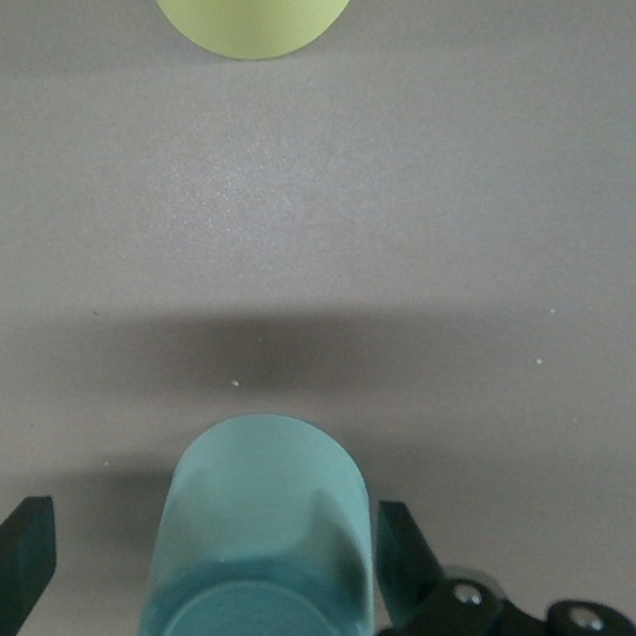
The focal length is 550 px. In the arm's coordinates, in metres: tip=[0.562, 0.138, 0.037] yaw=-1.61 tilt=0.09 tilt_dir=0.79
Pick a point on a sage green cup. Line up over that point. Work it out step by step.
Sage green cup: pixel (261, 541)
Where the gripper would land: (221, 514)
Offset right in the picture: about 0.014 m
Offset up in the picture: about 0.010 m (measured in the arm's xy plane; from this camera angle, the point appears below the landing spot)
Picture right, in the arm's axes = (cos(yaw), sin(yaw)) = (cos(-1.61), sin(-1.61)) = (-0.039, -0.999)
Picture up, in the arm's axes = (-sin(yaw), cos(yaw)) = (0.999, -0.039)
Move = offset right * picture right + offset up * picture up = 0.014 * (-0.039, -0.999) + 0.010 * (0.999, -0.039) = (0.009, -0.014) m
Target = tip + move = (0.562, 0.138) + (0.009, -0.014) = (0.571, 0.124) m
Distance to move = sqrt(0.009^2 + (-0.014)^2) = 0.017 m
Lined up to begin with (within 0.02 m)? 0.017 < 0.02, so yes
